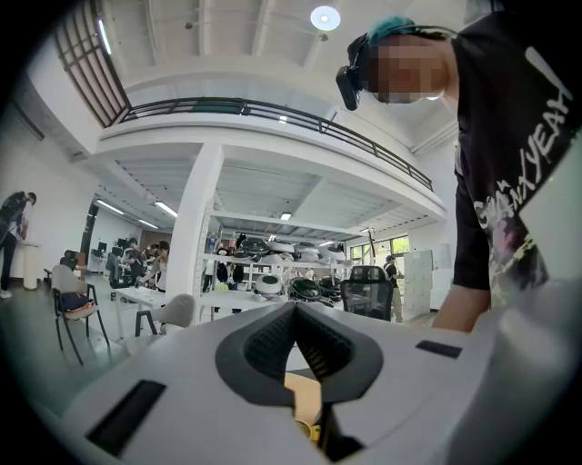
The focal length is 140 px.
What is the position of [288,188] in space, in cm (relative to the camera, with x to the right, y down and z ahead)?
(-9.0, -91.0, 259.7)

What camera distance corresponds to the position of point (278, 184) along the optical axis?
2.490 m

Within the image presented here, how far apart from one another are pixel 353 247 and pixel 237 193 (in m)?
6.169

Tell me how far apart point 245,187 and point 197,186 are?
151.8cm

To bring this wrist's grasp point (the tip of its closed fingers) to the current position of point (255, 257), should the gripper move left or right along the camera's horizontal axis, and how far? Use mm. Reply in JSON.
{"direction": "left", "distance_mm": 354}

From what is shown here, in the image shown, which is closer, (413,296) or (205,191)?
(205,191)

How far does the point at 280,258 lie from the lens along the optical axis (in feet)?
4.411

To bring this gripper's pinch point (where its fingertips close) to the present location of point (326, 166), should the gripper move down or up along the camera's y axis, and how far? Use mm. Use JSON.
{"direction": "up", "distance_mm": 938}

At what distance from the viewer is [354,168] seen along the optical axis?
5.703 feet

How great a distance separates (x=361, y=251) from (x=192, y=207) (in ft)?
22.718

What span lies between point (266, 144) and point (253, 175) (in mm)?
897

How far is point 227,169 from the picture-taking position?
6.701 ft

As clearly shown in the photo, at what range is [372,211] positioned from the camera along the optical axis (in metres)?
3.312

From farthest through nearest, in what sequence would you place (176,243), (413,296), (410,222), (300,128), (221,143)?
1. (410,222)
2. (413,296)
3. (300,128)
4. (221,143)
5. (176,243)

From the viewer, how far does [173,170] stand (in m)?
1.886

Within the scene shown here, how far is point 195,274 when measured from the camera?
106.9cm

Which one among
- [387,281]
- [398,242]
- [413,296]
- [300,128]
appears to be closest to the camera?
[387,281]

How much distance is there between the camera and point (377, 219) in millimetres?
3830

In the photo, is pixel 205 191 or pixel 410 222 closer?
pixel 205 191

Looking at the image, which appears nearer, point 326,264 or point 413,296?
point 326,264

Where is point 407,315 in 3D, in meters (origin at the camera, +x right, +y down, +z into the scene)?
(3.447, 2.437, 3.079)

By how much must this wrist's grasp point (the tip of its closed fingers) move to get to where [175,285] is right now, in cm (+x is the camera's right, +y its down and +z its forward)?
(-100.5, 37.5, 80.2)

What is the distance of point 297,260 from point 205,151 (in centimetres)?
161.1

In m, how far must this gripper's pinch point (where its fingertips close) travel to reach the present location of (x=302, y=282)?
1.587

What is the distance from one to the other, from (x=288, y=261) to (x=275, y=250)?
18.6 centimetres

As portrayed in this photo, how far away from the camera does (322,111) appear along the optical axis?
2.867 metres

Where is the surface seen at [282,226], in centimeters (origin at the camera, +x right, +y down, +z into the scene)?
(-13.3, -10.2, 165.2)
